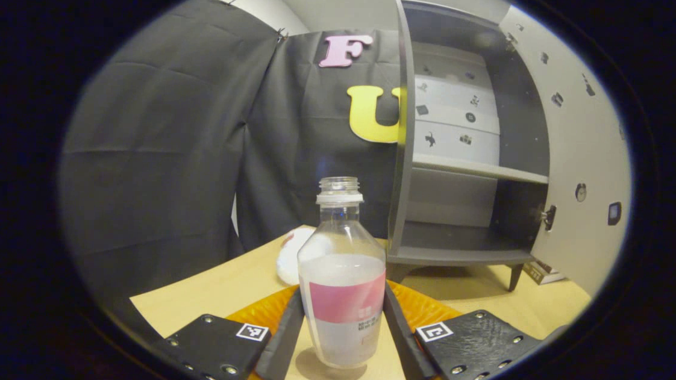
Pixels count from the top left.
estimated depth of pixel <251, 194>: 0.958 m
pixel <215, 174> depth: 0.791 m
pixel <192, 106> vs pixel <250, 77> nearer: Pixel <192, 106>
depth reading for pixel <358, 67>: 0.864 m
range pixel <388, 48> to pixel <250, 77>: 0.850 m
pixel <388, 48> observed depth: 0.846 m
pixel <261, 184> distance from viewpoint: 0.944 m
